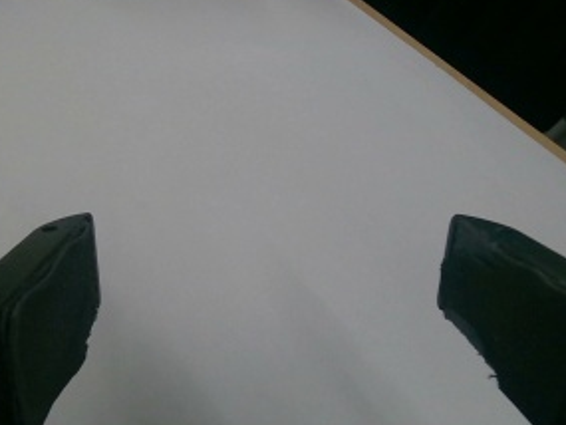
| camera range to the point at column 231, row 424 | 129 mm |
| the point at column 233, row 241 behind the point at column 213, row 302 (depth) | 24 mm |
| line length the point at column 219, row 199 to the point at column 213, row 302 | 52 mm |
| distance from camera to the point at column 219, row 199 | 190 mm |
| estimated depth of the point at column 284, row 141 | 242 mm |
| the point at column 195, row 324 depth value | 145 mm |
